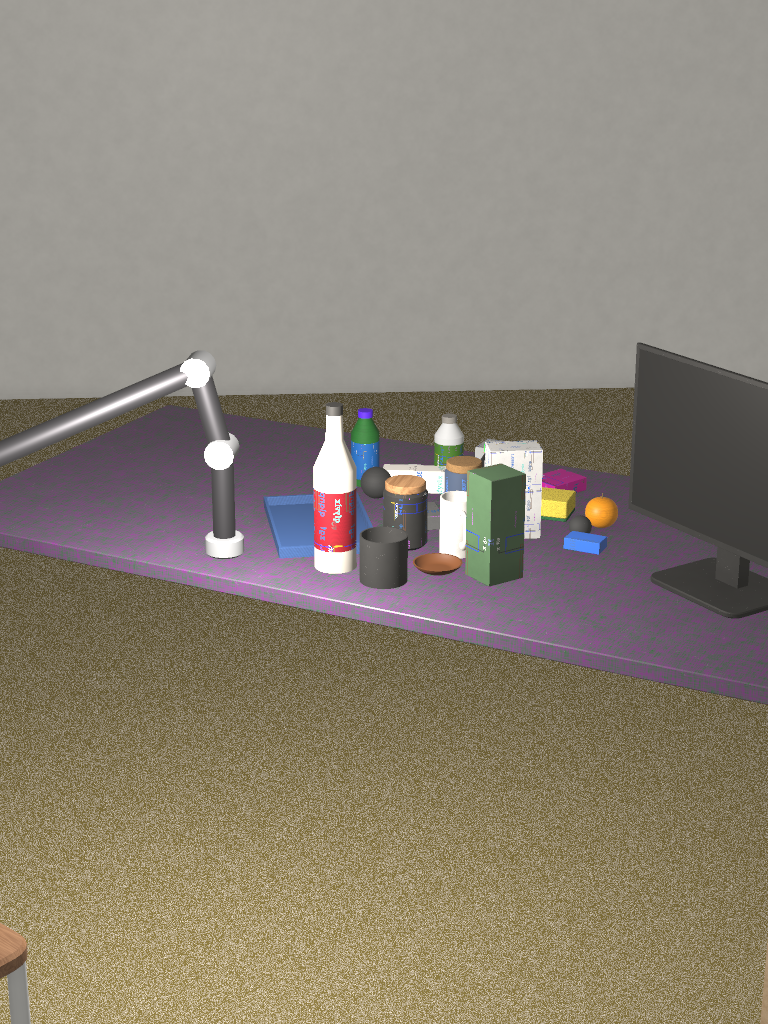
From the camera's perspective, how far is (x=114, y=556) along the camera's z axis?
3229mm

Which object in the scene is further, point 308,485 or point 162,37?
point 162,37

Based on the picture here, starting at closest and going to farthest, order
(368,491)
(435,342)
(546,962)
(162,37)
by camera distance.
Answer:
(546,962)
(368,491)
(162,37)
(435,342)

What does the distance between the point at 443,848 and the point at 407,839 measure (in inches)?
3.21

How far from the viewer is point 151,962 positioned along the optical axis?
10.683ft

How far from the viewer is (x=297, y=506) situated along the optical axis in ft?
11.385

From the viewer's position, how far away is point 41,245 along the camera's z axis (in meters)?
6.526

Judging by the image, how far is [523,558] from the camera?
3117 millimetres

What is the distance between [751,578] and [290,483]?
990 mm

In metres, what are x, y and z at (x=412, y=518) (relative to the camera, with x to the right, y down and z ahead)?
(0.052, 0.012, 3.228)

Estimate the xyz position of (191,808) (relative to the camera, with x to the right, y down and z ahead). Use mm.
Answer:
(-411, 634, 3790)

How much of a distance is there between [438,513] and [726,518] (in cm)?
58.4

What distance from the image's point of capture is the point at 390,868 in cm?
356.4

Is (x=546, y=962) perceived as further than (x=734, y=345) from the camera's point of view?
No

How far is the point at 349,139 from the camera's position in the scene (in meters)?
6.478

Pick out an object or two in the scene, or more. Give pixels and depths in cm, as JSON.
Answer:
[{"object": "ball", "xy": [580, 524], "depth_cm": 329.2}, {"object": "bottle", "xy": [448, 440], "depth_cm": 358.2}]

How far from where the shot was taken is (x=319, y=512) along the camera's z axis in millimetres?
3120

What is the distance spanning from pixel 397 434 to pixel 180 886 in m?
3.016
